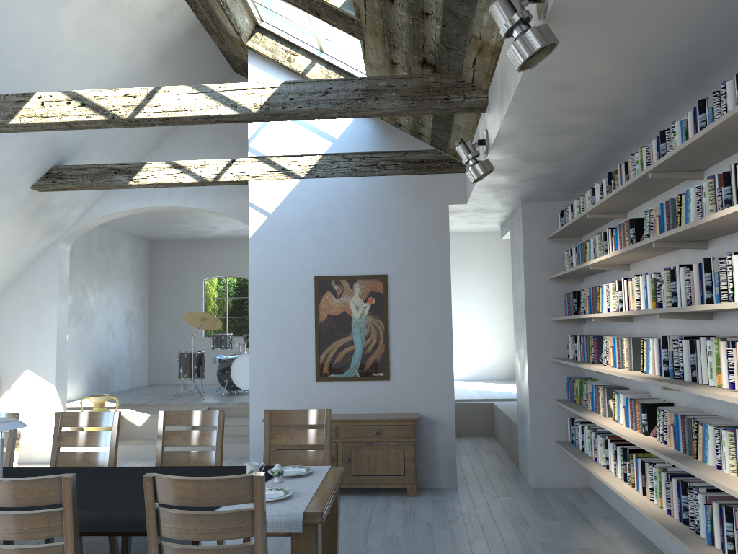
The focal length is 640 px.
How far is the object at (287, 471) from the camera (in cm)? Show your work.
Opposite edges: (268, 470), (312, 471)
Actual size ≈ 25.0 cm
Size in the image = sqrt((312 - 268)^2 + (471 - 470)^2) = 44 px
Distance from the camera = focal length * actual size / size in the image = 640 * 25.0 / 44 = 363.6 cm
